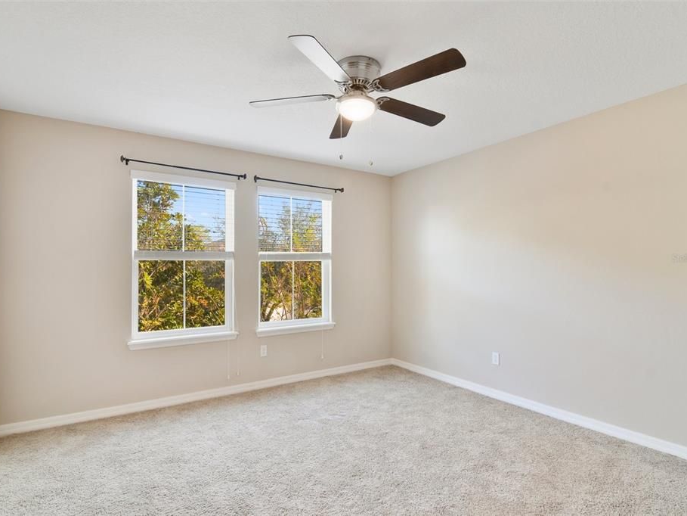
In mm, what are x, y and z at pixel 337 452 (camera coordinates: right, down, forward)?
(-46, 1354, 2719)

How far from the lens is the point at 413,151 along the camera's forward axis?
417 centimetres

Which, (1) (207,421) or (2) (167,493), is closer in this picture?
(2) (167,493)

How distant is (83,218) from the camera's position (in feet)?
10.6

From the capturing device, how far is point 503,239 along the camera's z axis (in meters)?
3.90

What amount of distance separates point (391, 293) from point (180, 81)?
3.60 m

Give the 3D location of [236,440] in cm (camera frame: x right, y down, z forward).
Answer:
(-80, 136, 287)

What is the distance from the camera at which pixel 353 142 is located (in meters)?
3.86

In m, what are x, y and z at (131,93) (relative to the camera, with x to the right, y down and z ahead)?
(-1.51, -1.16, 2.71)

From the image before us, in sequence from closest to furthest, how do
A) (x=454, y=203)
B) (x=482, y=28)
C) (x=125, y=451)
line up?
1. (x=482, y=28)
2. (x=125, y=451)
3. (x=454, y=203)

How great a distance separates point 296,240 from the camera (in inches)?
177

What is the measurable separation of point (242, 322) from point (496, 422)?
8.28 ft

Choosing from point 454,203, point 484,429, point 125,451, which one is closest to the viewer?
point 125,451

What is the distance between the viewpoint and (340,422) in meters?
3.24

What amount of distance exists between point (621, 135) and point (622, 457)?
2.32 metres

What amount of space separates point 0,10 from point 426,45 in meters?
2.15

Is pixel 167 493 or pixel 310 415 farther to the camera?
pixel 310 415

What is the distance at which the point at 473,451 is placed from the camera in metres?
2.78

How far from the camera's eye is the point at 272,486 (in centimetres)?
229

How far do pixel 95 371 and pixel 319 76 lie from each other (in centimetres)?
300

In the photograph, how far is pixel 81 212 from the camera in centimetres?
322

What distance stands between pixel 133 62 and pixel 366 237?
3.28 metres

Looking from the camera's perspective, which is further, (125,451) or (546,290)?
(546,290)
